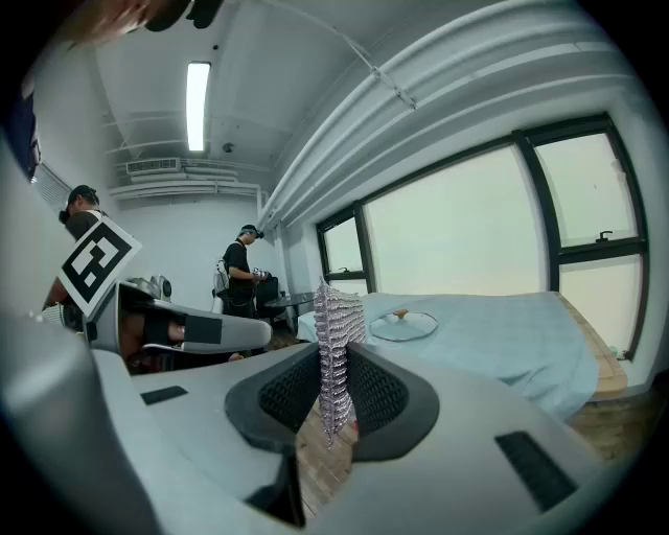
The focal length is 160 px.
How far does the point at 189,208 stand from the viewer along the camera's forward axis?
2216 mm

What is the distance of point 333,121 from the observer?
2.848 feet

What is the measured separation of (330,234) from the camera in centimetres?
249.0

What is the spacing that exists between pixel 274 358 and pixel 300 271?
2.688 meters

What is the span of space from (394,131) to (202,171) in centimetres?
305.4

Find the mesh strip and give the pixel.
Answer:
(337, 346)

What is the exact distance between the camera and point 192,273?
7.221 ft

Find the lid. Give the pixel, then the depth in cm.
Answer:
(405, 325), 64.8 cm

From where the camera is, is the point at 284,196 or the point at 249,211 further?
the point at 249,211

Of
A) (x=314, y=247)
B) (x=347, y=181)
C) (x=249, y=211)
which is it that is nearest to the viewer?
(x=347, y=181)

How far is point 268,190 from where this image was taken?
2.921 meters

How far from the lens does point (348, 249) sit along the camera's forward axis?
2.220 m

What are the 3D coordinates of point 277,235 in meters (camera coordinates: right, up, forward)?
(-1.078, 0.561, 2.949)

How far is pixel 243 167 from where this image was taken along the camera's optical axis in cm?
253.2

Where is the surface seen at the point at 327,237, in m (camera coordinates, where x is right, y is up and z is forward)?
(-0.085, 0.442, 2.576)

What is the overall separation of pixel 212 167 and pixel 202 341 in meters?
3.516

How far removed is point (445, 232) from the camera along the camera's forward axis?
1.182 m

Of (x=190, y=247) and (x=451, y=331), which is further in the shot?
(x=190, y=247)

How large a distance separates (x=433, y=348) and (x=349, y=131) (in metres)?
1.428
